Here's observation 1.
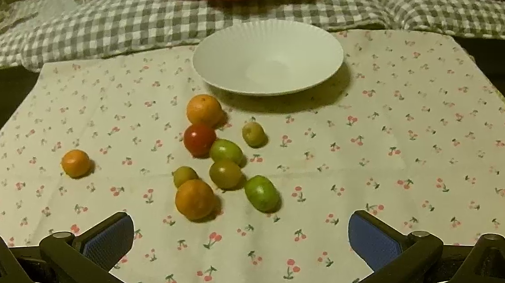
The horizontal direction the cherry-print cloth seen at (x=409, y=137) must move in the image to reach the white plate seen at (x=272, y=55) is left.
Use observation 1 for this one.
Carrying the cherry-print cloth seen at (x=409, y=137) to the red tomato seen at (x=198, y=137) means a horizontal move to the left in the frame.
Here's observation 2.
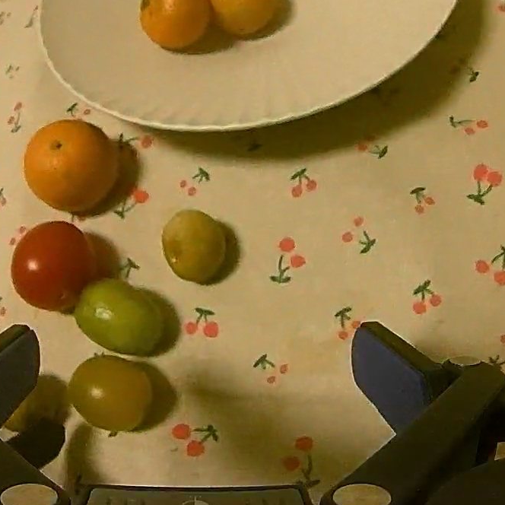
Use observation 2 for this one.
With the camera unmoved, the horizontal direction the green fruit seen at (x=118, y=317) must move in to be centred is right.
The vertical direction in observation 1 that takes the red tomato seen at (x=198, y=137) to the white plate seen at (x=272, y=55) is up.
